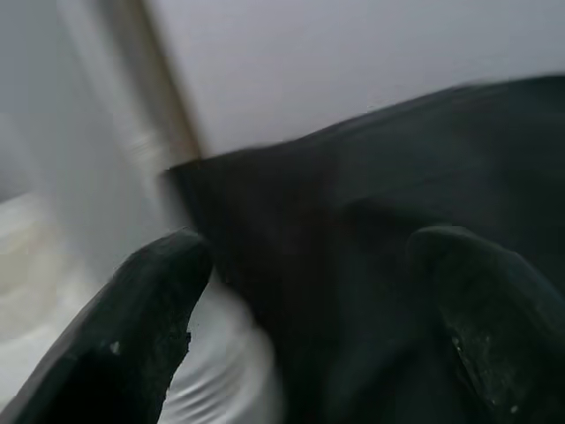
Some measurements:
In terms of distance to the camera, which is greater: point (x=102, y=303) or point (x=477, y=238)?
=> Point (x=477, y=238).
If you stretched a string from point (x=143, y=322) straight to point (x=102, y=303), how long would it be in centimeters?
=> 0.8 cm.
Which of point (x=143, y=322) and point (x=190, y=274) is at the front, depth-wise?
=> Point (x=143, y=322).
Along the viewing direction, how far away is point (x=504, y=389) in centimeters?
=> 6.6 cm.
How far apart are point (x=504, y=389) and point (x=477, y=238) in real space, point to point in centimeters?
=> 3.8 cm.
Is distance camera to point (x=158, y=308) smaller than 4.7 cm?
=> Nope.
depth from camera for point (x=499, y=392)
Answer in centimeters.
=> 6.7 cm.
